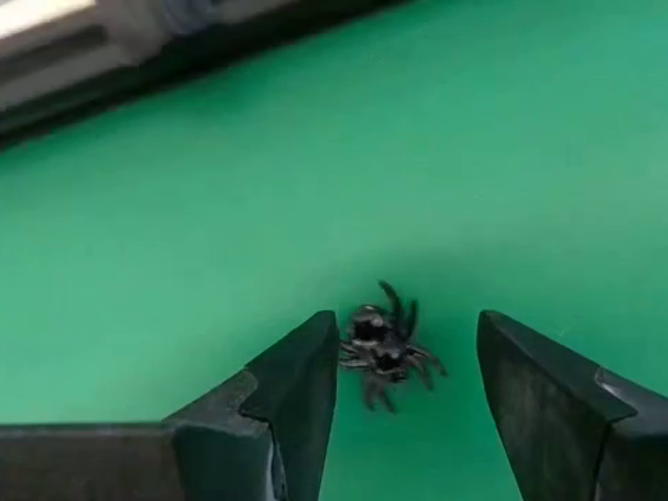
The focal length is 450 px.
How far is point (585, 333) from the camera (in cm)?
10.9
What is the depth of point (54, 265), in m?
0.12
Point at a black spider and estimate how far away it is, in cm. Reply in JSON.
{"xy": [386, 350], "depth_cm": 11.0}
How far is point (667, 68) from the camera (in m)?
0.12
